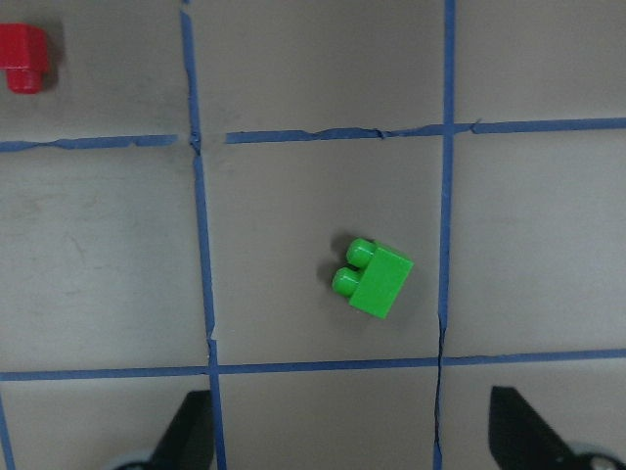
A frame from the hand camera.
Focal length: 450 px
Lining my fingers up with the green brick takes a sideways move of 4.2 centimetres right.
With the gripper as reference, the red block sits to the left.
